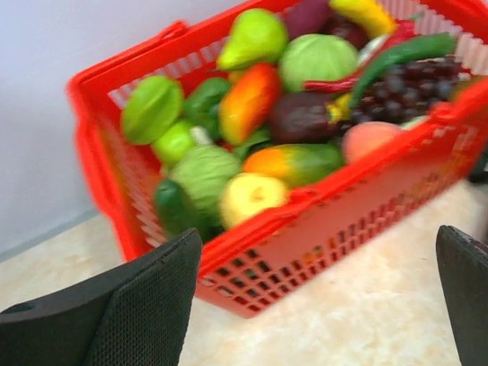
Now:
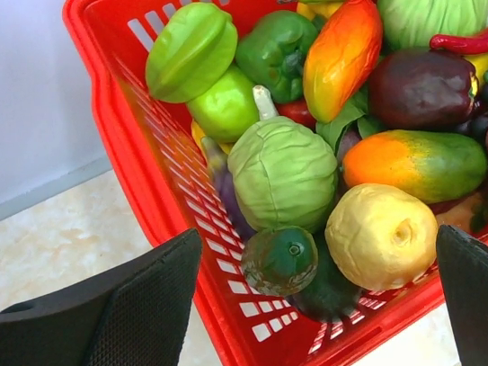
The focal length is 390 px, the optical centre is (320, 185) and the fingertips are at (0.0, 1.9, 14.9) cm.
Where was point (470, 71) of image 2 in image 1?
[327, 101]
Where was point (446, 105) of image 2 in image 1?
[310, 124]
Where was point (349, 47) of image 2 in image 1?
[246, 94]
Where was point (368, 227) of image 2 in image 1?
[231, 192]
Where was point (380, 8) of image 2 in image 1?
[278, 70]
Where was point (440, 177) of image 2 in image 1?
[304, 169]
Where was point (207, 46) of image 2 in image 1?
[158, 101]
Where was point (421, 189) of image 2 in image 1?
[291, 178]
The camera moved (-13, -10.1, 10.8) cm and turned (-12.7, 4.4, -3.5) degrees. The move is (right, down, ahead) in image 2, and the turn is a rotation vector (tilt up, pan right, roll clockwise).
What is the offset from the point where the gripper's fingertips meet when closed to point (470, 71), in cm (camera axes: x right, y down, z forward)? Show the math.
Match in image 1: (327, 101)
Lens distortion: small
Without the rotation = (327, 101) rotated by (12.7, -4.4, 3.5) degrees = (305, 4)
Parallax in x = 305 − 470 = -165 px
Pixels from centre = 305 − 320 = -15 px
Depth = (focal length × move right − pixels from centre × move ahead) / parallax = (390 × (-13) − (-15) × 10.8) / (-165) = (-5070 − (-162)) / (-165) = -4908 / (-165) = 29.7 cm
Right of the camera = (x − centre x) × depth / focal length = (470 − 320) × 29.7 / 390 = 11.4 cm
Down from the camera = (y − centre y) × depth / focal length = (71 − 185) × 29.7 / 390 = -8.7 cm
Offset = (right, down, depth) − fingertips = (11.4, -8.7, 29.7) − (0.0, 1.9, 14.9) = (11.4, -10.6, 14.8) cm
Between the fingers? no
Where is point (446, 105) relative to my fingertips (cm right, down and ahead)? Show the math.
Match in image 1: (310, 124)
Lens distortion: small
Without the rotation = (310, 124) rotated by (12.7, -4.4, 3.5) degrees = (285, 29)
Parallax in x = 285 − 446 = -161 px
Pixels from centre = 285 − 320 = -35 px
Depth = (focal length × move right − pixels from centre × move ahead) / parallax = (390 × (-13) − (-35) × 10.8) / (-161) = (-5070 − (-378)) / (-161) = -4692 / (-161) = 29.1 cm
Right of the camera = (x − centre x) × depth / focal length = (446 − 320) × 29.1 / 390 = 9.4 cm
Down from the camera = (y − centre y) × depth / focal length = (105 − 185) × 29.1 / 390 = -6.0 cm
Offset = (right, down, depth) − fingertips = (9.4, -6.0, 29.1) − (0.0, 1.9, 14.9) = (9.4, -7.9, 14.2) cm
Between the fingers? no
